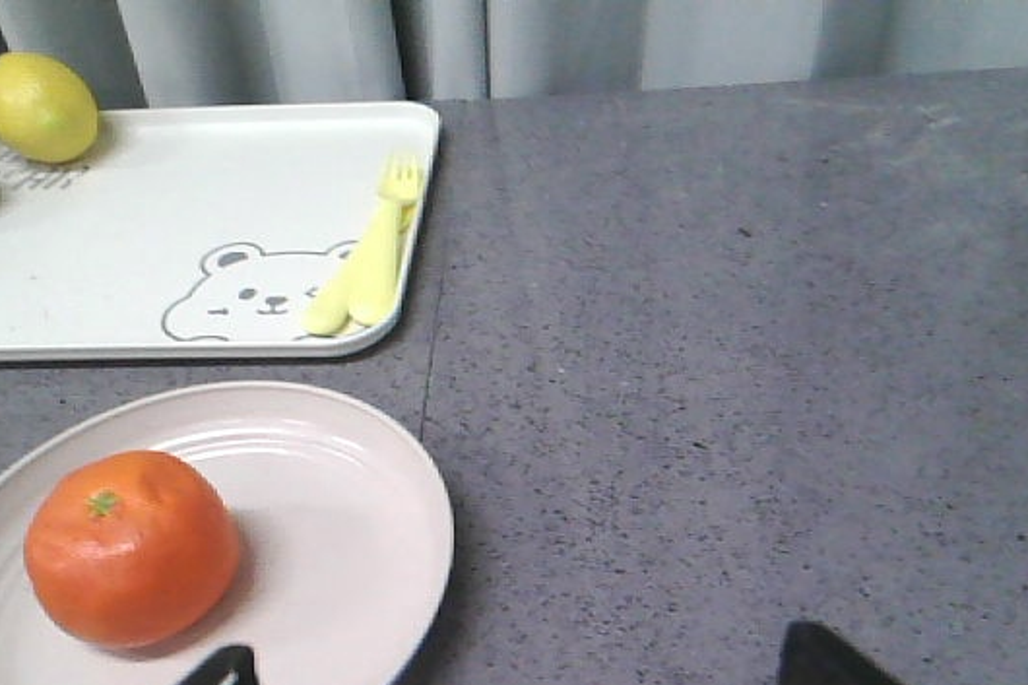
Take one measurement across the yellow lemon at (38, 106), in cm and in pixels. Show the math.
Actual size ~ 6.3 cm
Edges: (12, 148), (65, 65)
Apparent size = sqrt((65 - 12)**2 + (148 - 65)**2) = 98 px
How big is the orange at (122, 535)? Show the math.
Actual size ~ 6.9 cm
Edges: (87, 464), (172, 633)
Apparent size = sqrt((172 - 87)**2 + (633 - 464)**2) = 189 px
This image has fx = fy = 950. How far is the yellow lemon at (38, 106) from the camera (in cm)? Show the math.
Depth = focal length * actual size / apparent size = 950 * 6.3 / 98 = 61.1 cm
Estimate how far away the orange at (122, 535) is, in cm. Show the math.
Depth = focal length * actual size / apparent size = 950 * 6.9 / 189 = 34.7 cm
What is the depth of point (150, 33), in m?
0.663
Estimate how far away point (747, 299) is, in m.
0.485
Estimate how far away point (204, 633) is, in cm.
35.6
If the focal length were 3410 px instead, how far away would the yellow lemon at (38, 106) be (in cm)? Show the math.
Depth = focal length * actual size / apparent size = 3410 * 6.3 / 98 = 219.2 cm
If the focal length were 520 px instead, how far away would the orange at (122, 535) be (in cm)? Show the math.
Depth = focal length * actual size / apparent size = 520 * 6.9 / 189 = 19.0 cm
